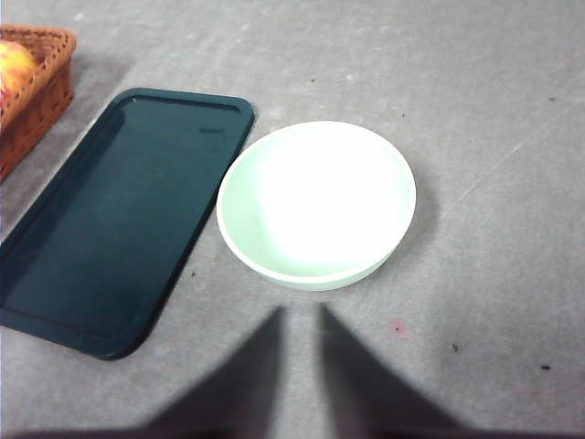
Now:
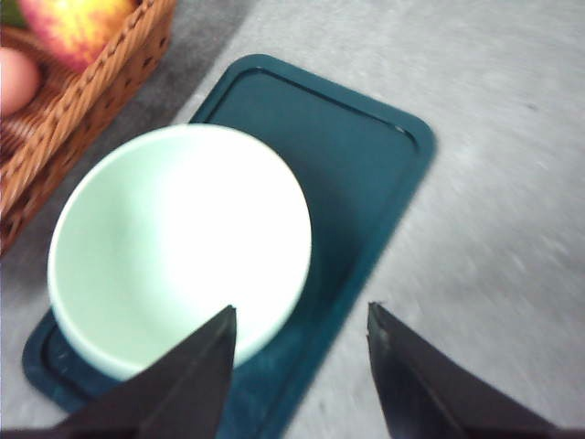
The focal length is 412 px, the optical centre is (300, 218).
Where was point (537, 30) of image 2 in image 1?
[311, 42]
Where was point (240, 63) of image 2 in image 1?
[120, 96]
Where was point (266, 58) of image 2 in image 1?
[137, 89]
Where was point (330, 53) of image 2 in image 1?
[182, 80]
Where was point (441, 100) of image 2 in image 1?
[255, 89]
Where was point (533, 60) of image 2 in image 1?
[310, 57]
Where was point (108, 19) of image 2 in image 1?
[22, 74]
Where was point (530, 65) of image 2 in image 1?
[308, 60]
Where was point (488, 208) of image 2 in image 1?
hidden
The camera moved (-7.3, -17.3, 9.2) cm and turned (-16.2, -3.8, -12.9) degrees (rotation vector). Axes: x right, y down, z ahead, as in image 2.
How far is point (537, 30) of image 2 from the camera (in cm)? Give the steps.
Match in image 1: (311, 42)
Lens distortion: small
Corrected for the turn = (311, 42) rotated by (16.2, 3.8, 12.9) degrees = (405, -108)
Shift in y = -108 - 30 = -138 px
Pixels from centre = -108 - 218 = -326 px
Depth = (focal length * move down - pixels from centre * move ahead) / shift = (412 * (-17.3) - (-326) * 9.2) / (-138) = (-7127.6 - (-2999.2)) / (-138) = -4128.4 / (-138) = 29.9 cm
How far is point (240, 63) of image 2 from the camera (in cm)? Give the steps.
Match in image 1: (120, 96)
Lens distortion: small
Corrected for the turn = (120, 96) rotated by (16.2, 3.8, 12.9) degrees = (177, -82)
Shift in y = -82 - 63 = -145 px
Pixels from centre = -82 - 218 = -300 px
Depth = (focal length * move down - pixels from centre * move ahead) / shift = (412 * (-17.3) - (-300) * 9.2) / (-145) = (-7127.6 - (-2760)) / (-145) = -4367.6 / (-145) = 30.1 cm
